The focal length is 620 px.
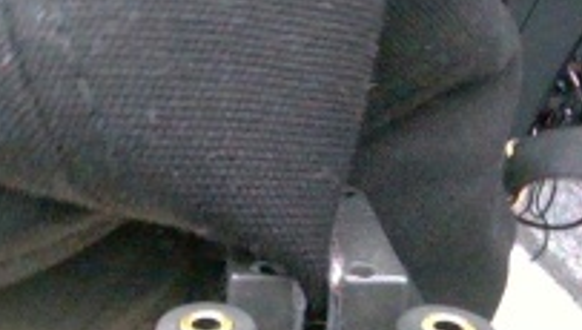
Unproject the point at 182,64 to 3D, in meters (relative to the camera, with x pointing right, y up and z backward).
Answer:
(-0.013, 0.012, -0.074)

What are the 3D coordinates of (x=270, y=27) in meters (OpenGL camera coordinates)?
(-0.003, 0.016, -0.075)

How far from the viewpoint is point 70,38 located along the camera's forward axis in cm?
8.9

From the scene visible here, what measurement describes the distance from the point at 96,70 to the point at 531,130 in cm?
165.4

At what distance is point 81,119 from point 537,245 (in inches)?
66.56

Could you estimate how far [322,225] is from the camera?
8.0cm

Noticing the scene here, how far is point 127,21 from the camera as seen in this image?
0.246 feet

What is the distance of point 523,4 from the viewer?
1.509 metres

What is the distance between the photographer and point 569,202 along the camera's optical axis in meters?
1.767

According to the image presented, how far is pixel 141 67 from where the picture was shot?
0.243ft

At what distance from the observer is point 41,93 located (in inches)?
3.29

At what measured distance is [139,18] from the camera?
0.075 metres

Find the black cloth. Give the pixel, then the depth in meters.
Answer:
[96, 78], 0.075 meters

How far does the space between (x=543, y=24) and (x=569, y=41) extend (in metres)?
0.072
